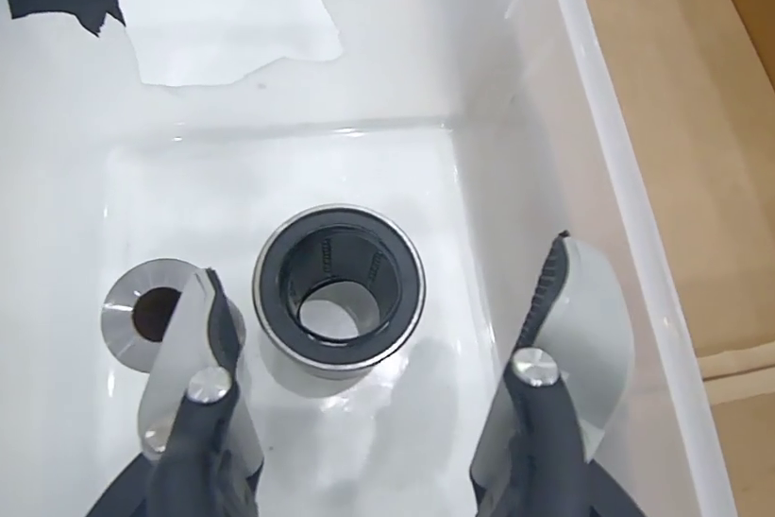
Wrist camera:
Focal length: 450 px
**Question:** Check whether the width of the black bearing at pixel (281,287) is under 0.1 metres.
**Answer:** Yes.

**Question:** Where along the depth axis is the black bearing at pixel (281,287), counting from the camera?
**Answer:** Approximately 0.139 metres.

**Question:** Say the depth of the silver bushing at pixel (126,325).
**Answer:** Roughly 0.144 metres.

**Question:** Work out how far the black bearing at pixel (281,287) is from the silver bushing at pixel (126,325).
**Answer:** Estimated: 0.053 metres.

